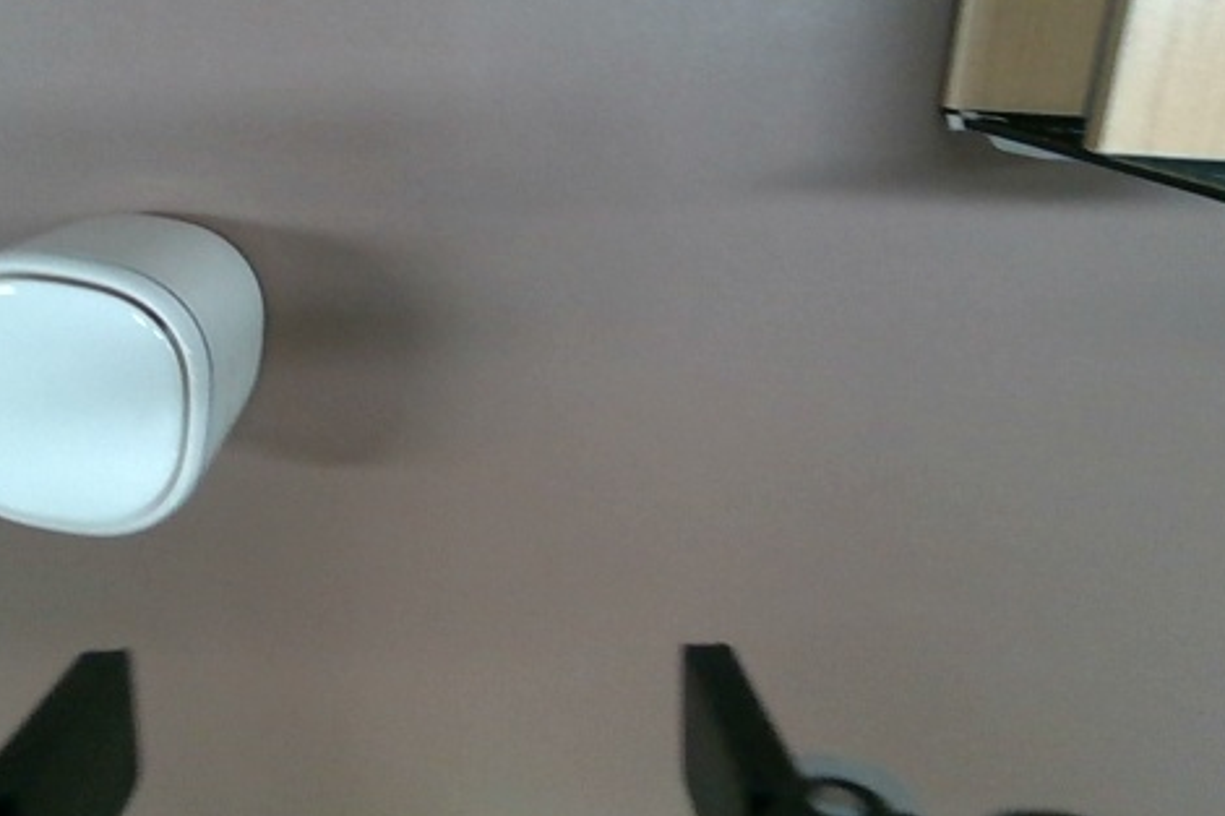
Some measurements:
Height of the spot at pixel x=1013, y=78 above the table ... 3.3 cm
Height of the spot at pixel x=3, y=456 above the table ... 13.9 cm
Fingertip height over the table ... 40.7 cm
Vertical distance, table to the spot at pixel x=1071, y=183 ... 0.0 cm
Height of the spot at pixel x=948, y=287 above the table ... 0.0 cm
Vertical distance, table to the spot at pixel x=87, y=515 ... 13.9 cm
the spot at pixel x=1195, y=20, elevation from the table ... 15.9 cm
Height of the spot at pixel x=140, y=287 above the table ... 12.7 cm
